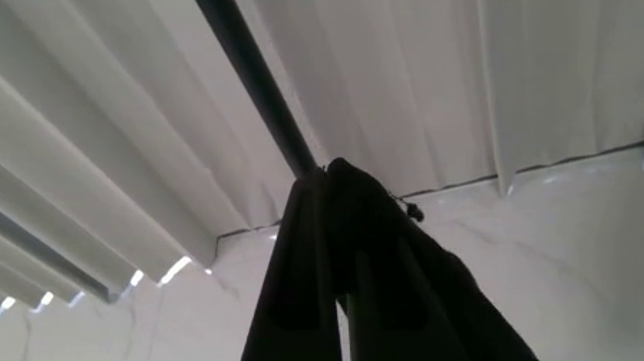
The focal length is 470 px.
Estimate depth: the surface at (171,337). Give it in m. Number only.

1.366

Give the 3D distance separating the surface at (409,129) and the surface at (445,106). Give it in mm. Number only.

109

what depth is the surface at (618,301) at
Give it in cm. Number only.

107.5

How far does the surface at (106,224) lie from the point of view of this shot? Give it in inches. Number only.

51.8

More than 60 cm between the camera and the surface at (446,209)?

Yes

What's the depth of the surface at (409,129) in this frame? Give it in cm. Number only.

124.6

